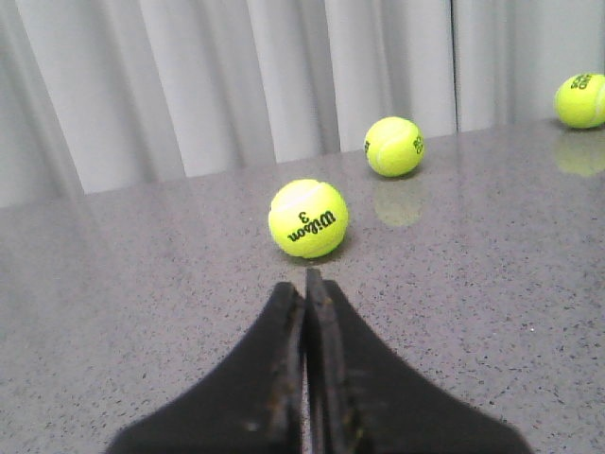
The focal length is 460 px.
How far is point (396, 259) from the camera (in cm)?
37.6
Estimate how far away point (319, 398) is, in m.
0.10
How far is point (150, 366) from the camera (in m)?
0.31
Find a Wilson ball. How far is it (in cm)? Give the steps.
Position in the image: (307, 213)
Edge pixels: (270, 211), (346, 226)
Apparent size = sqrt((346 - 270)^2 + (226 - 211)^2) = 77 px
Real size ≈ 6.4 cm
Distance from the camera = focal length * real size / apparent size = 460 * 6.4 / 77 = 38.2 cm
